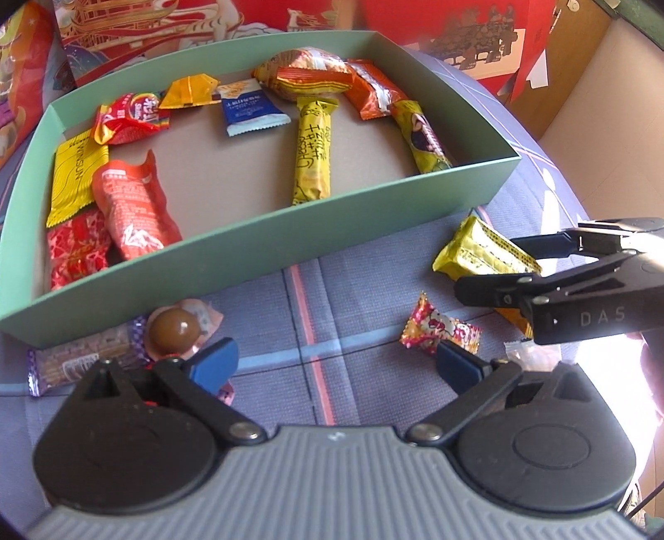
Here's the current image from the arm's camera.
depth of the point at 198,296
Options: 0.776m | 0.173m | 0.470m | 0.285m
0.173m
I'd like the distance from the camera to the green box at 266,258.
Options: 0.172m | 0.332m
0.172m
How far off is the point at 462,52 from whoever took this picture?
Options: 1.463m | 0.453m | 2.628m | 0.814m
0.453m
Depth to the point at 373,347, please.
Options: 0.178m | 0.098m | 0.323m
0.178m
Depth to the point at 110,330, please.
Options: 0.147m | 0.212m
0.147m
